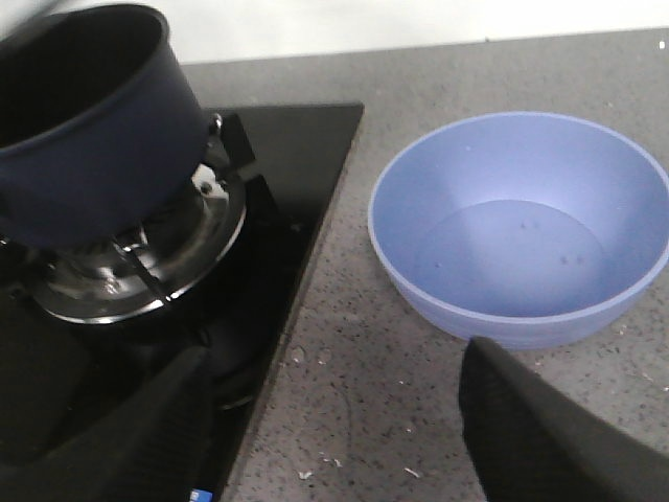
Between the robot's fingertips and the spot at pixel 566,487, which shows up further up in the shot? the robot's fingertips
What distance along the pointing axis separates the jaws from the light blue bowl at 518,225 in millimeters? around 208 mm
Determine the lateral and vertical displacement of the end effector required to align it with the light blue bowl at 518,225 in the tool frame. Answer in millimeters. right 117 mm, down 35 mm
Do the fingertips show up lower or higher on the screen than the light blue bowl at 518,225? lower
